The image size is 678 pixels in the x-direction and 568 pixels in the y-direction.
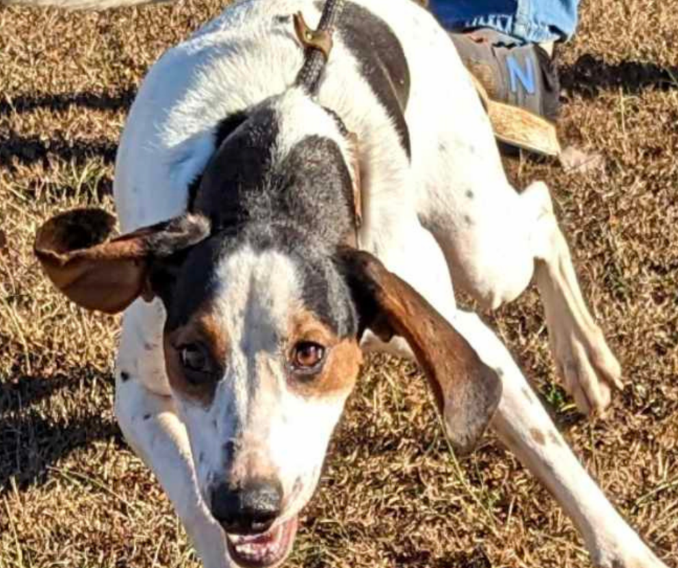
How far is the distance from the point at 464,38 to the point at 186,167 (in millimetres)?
1862

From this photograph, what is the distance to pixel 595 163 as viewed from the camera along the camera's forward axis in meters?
5.32

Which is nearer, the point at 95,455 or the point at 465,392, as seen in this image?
the point at 465,392

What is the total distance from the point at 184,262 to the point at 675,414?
1674 millimetres

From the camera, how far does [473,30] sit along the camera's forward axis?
5.34 metres

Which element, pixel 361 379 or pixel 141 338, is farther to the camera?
pixel 361 379

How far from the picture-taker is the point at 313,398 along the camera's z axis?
9.58 ft

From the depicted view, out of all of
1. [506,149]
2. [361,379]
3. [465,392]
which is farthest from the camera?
[506,149]

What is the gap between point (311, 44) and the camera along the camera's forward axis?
343 centimetres

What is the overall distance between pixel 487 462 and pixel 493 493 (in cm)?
12

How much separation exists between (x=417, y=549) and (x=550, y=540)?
0.31 m

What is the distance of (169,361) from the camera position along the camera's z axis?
3.01m

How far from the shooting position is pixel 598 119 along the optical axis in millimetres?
5616

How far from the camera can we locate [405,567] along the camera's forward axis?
382 centimetres

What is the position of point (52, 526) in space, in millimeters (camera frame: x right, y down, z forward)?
(-677, 575, 3947)

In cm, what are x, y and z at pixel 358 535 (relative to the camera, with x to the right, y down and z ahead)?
(5, 59, 389)

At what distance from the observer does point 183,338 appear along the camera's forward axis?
292 centimetres

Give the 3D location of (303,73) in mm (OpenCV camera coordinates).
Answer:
(-74, -437, 3451)

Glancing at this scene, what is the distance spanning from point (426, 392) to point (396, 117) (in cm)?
94

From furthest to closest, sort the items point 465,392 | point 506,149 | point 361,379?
1. point 506,149
2. point 361,379
3. point 465,392

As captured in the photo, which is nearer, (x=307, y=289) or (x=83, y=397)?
(x=307, y=289)

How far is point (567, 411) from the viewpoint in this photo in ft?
14.0

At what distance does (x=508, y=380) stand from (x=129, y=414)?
0.84 meters
